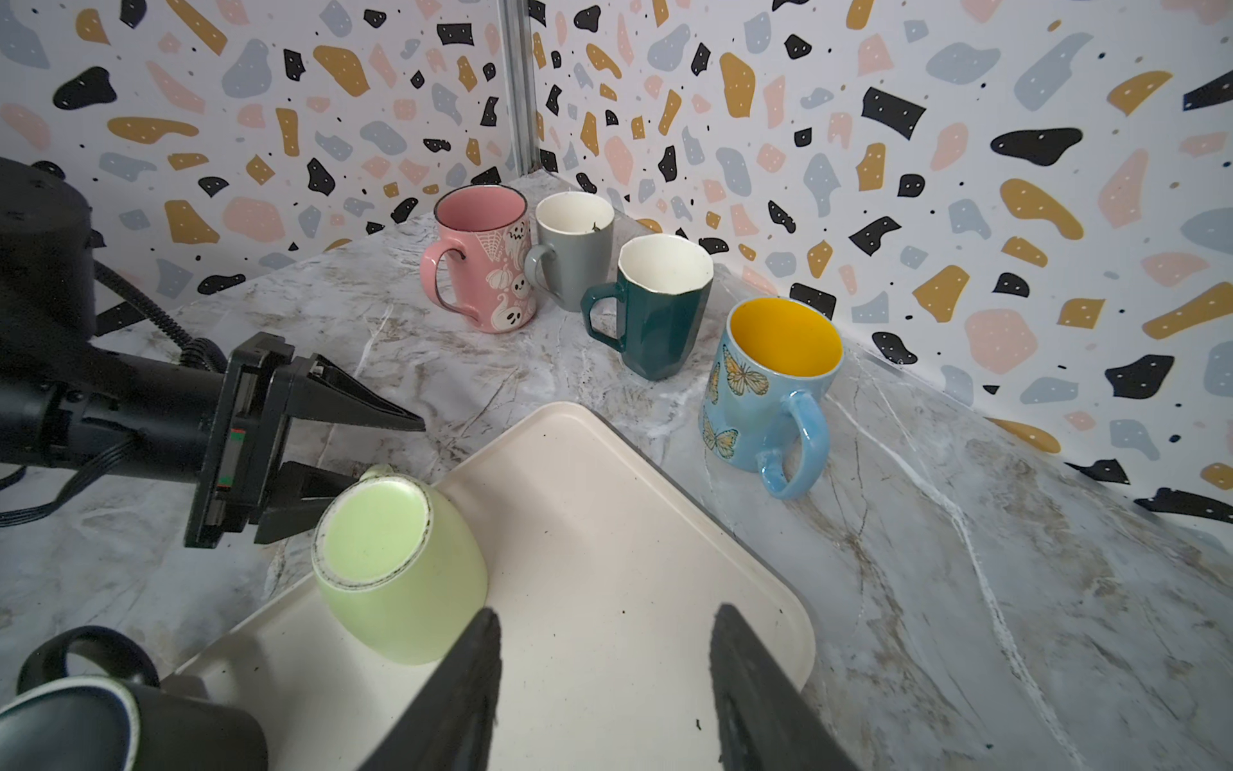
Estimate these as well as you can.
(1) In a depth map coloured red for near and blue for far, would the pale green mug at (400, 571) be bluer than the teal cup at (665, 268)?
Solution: no
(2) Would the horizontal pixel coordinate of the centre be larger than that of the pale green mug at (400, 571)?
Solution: yes
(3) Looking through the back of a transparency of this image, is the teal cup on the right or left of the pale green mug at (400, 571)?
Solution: left
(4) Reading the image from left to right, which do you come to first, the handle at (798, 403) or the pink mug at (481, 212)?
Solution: the pink mug
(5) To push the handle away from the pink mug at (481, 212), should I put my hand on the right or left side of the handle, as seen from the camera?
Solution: left
